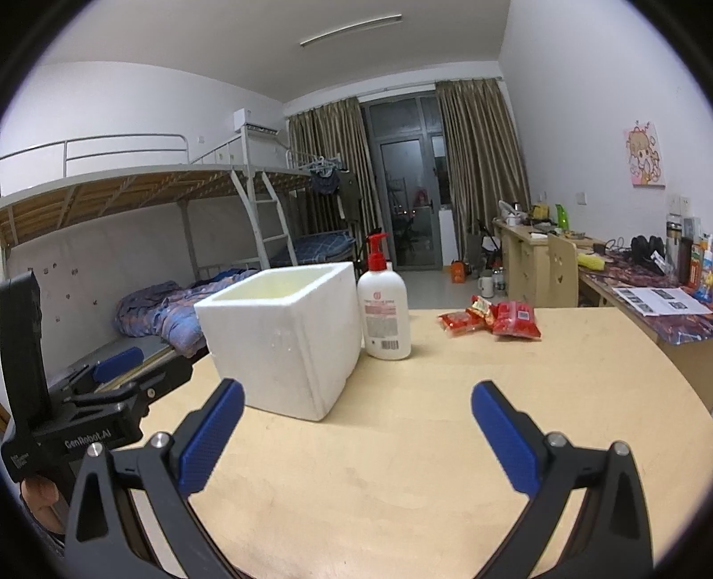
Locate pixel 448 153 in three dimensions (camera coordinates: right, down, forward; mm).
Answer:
(1224, -2001, 3120)

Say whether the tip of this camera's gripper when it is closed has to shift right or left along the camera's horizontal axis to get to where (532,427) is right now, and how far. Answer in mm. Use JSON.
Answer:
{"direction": "right", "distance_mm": 57}

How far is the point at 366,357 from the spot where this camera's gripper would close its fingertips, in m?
0.33

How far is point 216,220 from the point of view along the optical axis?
2.66 meters

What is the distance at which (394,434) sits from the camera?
28.3 centimetres

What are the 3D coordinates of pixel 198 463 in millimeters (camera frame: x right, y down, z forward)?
(-50, 51, 64)

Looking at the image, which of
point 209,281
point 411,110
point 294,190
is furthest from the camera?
point 294,190

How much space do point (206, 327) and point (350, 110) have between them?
160.73 inches

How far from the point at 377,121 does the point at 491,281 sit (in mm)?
2816

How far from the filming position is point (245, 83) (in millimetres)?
2589

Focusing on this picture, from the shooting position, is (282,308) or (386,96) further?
(386,96)

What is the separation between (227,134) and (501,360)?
11.962ft

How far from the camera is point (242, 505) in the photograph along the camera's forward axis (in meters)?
0.20

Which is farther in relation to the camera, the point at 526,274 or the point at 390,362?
the point at 526,274

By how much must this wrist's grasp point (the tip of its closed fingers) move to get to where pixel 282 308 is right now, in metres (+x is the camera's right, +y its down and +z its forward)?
(-0.075, -0.031, 0.137)

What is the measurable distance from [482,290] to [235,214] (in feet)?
9.58

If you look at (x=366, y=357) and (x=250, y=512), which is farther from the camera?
(x=366, y=357)

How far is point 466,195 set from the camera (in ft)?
10.47

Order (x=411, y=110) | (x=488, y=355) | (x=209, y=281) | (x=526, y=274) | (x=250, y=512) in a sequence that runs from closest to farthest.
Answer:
1. (x=250, y=512)
2. (x=488, y=355)
3. (x=526, y=274)
4. (x=209, y=281)
5. (x=411, y=110)

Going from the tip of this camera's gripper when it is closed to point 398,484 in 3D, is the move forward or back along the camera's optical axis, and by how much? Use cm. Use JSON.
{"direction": "forward", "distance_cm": 8.8}

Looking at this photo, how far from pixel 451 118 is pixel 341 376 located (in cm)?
386.8

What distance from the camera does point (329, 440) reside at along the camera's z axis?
288 millimetres

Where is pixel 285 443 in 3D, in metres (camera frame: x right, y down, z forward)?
(-0.085, 0.167, 0.287)

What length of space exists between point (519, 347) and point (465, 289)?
8.881 ft

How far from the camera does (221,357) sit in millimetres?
337

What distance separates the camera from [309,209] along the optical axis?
158.49 inches

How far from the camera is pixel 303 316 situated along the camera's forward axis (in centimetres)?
28.1
